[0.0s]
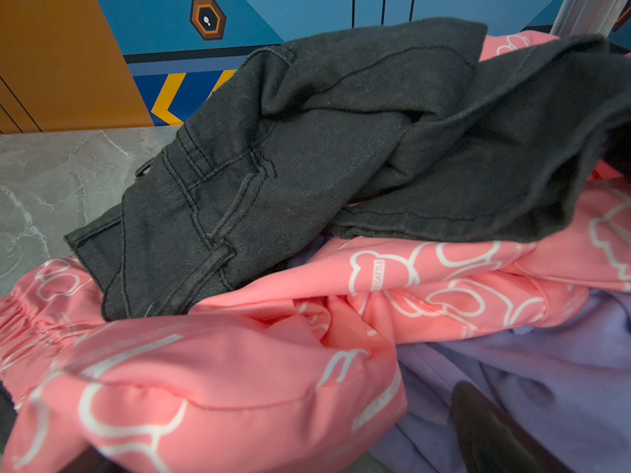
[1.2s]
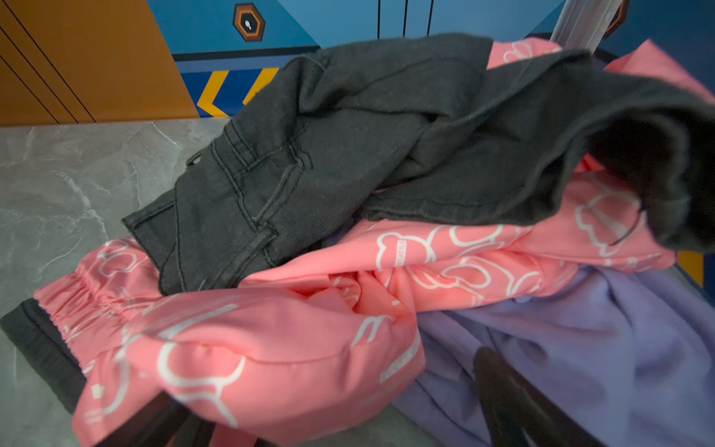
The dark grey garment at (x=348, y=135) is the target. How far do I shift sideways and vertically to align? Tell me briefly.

Jog 0.2 centimetres to the right and 5.6 centimetres up.

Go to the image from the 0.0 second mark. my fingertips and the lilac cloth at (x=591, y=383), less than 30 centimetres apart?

yes

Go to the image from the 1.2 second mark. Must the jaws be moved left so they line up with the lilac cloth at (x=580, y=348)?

no

